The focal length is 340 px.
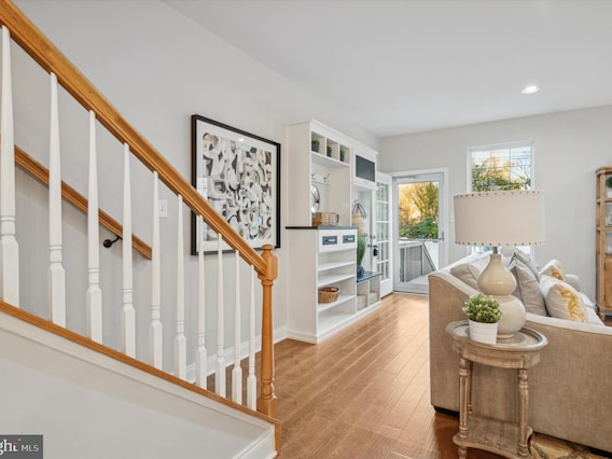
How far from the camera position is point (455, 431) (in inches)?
75.3

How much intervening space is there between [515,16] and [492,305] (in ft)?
7.28

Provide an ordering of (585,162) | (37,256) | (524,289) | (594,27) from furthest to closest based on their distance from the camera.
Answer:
(585,162) > (594,27) > (524,289) > (37,256)

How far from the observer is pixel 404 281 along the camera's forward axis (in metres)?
5.86

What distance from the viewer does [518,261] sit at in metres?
2.68

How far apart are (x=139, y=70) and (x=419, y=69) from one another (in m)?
2.53

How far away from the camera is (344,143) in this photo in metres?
4.10

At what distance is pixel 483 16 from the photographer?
2.51 metres

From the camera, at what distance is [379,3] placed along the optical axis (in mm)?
2372

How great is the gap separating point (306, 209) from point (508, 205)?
6.69ft

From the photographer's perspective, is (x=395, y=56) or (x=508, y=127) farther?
(x=508, y=127)

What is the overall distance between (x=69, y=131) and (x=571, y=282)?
167 inches

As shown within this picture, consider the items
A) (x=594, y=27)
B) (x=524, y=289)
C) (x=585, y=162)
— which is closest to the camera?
(x=524, y=289)

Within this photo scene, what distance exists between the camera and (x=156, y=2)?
2361 millimetres

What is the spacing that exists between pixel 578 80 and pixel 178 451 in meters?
4.73

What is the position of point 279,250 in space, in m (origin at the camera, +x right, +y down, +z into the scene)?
(-0.27, 0.21, 3.49)

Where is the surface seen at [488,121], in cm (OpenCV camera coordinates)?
(269, -159, 500)

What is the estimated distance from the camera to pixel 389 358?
2961 millimetres

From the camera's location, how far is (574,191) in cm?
450

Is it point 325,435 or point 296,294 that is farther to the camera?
point 296,294

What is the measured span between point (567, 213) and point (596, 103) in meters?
1.41

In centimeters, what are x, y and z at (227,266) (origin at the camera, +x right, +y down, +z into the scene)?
(-65, 31, 289)

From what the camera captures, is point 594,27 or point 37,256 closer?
point 37,256
